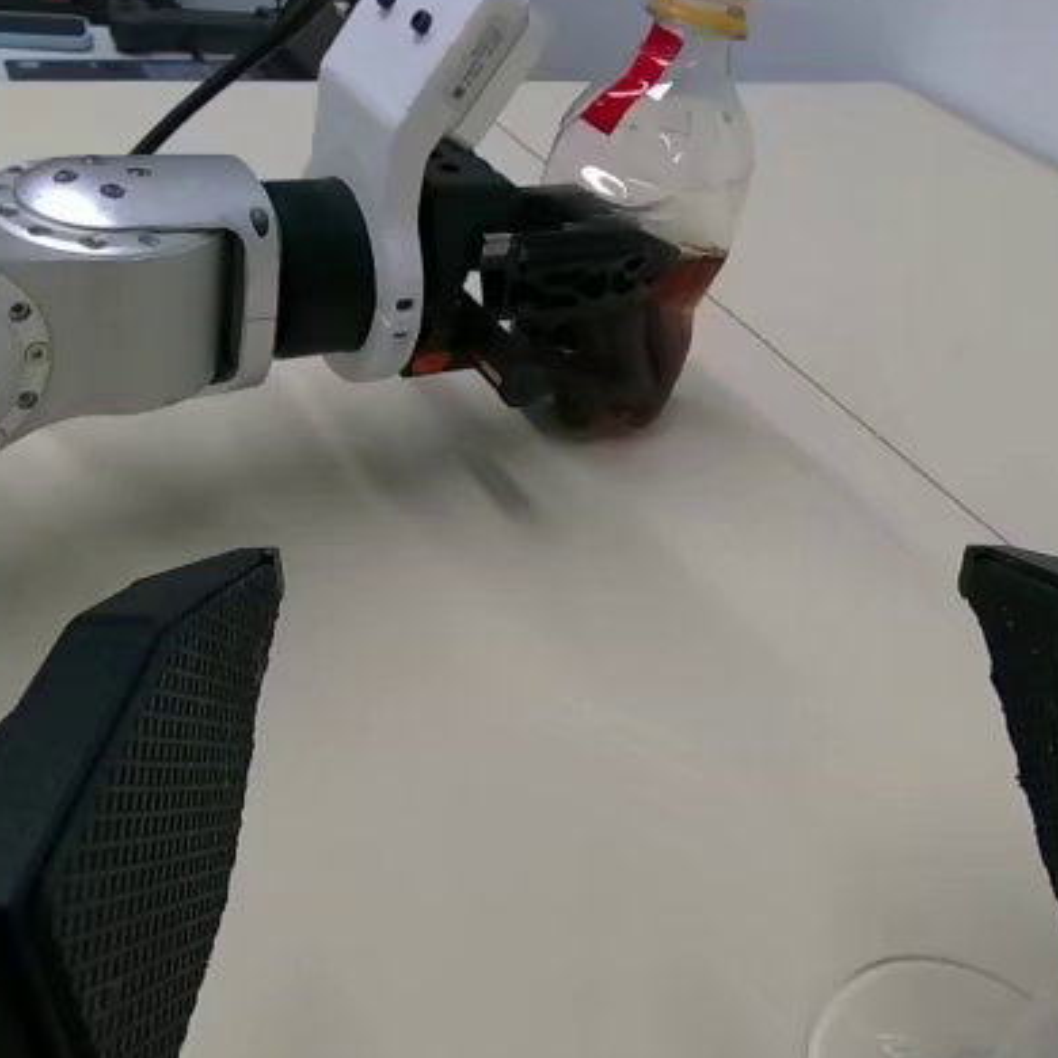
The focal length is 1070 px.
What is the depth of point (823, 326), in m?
0.477
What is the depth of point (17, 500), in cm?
29.7
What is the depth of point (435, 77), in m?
0.265
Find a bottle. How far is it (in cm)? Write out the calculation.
Pixel: (652, 142)
Edges: (547, 170), (733, 229)
Span in the image = sqrt((733 - 547)^2 + (229 - 170)^2) = 195 px
True span ≈ 6.2 cm
Distance from the camera = focal length * true span / span in the image = 1070 * 6.2 / 195 = 34.0 cm
